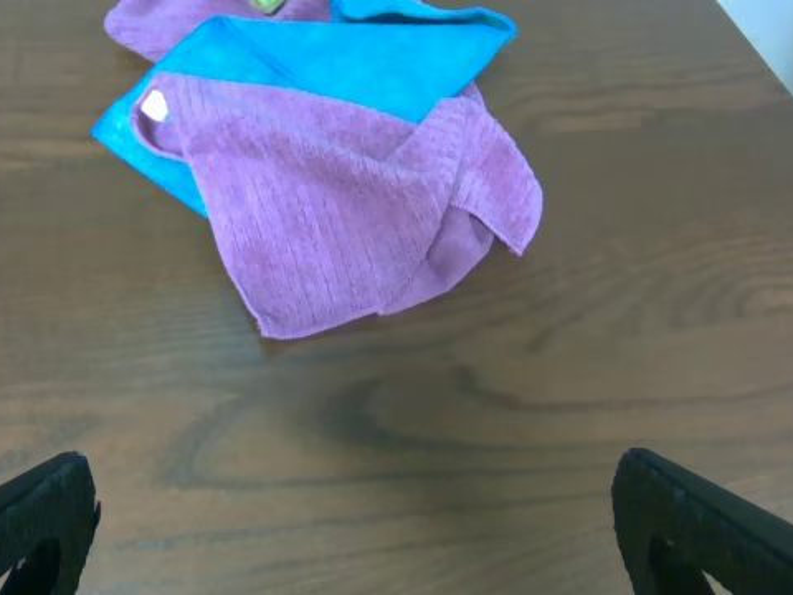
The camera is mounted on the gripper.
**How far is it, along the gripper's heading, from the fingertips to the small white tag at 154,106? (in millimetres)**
312 mm.

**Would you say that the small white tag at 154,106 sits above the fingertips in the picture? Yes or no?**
Yes.

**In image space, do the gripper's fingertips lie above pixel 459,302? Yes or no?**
No.

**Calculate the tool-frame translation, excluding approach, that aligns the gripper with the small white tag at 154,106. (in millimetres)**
Left: 133 mm, then up: 37 mm.

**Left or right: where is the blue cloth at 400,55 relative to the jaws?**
Right.

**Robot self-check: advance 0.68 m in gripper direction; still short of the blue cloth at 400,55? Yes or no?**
No.

